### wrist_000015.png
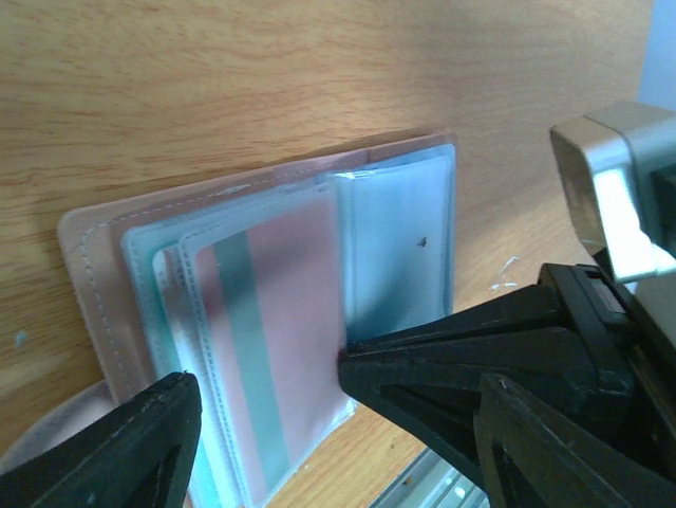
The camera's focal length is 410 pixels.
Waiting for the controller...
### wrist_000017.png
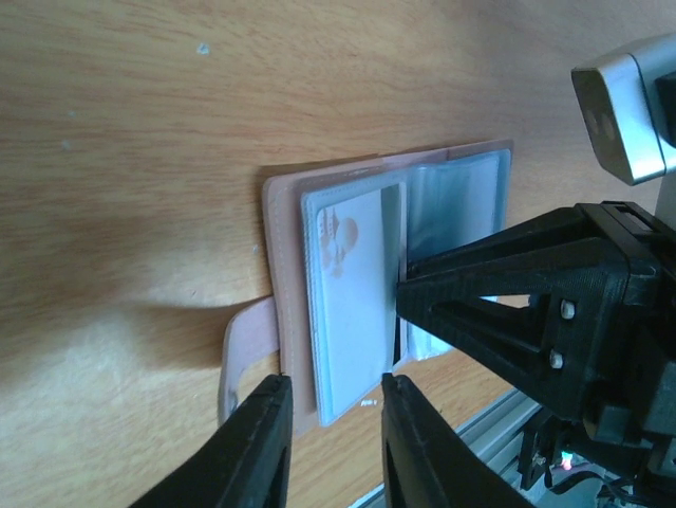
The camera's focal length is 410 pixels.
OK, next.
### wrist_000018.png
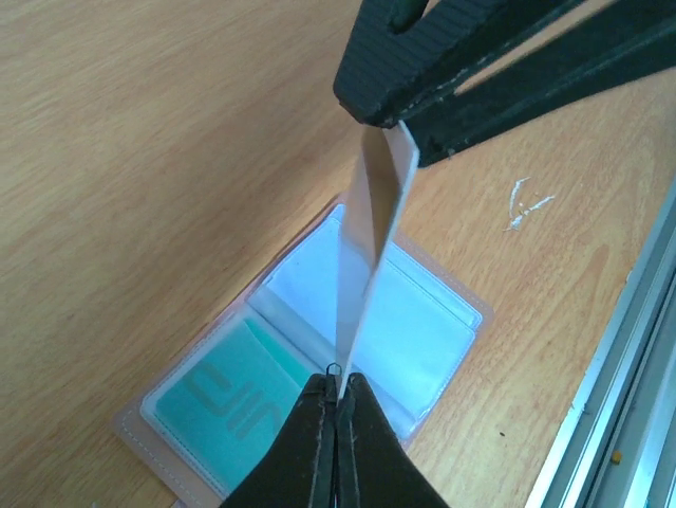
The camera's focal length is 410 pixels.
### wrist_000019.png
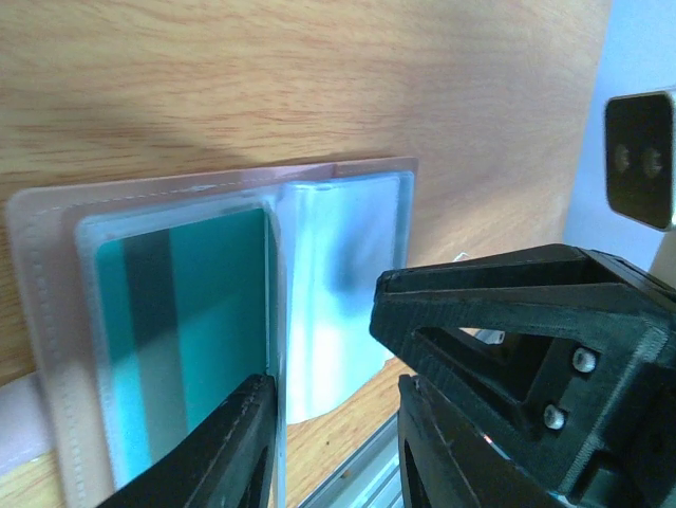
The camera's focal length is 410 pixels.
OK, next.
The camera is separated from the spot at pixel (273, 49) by 12.5 cm.
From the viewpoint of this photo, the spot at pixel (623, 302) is 11.5 cm away.
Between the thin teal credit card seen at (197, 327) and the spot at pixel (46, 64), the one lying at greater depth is the thin teal credit card seen at (197, 327).
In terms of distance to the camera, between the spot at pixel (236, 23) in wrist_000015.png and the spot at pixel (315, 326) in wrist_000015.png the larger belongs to the spot at pixel (315, 326) in wrist_000015.png.
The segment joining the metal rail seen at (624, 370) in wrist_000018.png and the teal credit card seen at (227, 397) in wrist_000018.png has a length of 21.1 cm.
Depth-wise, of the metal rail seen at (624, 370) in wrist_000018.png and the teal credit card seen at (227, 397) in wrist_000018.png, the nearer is the teal credit card.
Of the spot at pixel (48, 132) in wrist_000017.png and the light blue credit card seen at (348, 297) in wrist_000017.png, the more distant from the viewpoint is the light blue credit card seen at (348, 297) in wrist_000017.png.
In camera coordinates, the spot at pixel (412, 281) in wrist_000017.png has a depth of 16.8 cm.
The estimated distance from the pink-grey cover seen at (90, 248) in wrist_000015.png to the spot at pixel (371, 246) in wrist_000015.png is 9.4 cm.
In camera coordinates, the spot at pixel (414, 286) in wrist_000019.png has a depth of 15.6 cm.
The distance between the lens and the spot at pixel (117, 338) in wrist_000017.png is 11.4 cm.
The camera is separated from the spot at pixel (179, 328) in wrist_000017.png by 12.6 cm.
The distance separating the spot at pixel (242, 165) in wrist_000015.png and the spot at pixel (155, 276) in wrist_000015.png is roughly 3.9 cm.
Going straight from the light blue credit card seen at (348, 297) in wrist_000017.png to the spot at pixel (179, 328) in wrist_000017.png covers 6.3 cm.
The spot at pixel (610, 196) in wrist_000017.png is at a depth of 39.0 cm.
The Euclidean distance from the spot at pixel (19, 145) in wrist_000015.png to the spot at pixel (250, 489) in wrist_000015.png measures 11.3 cm.
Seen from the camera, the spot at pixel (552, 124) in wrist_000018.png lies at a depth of 29.6 cm.
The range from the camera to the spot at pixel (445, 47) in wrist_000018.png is 6.4 cm.
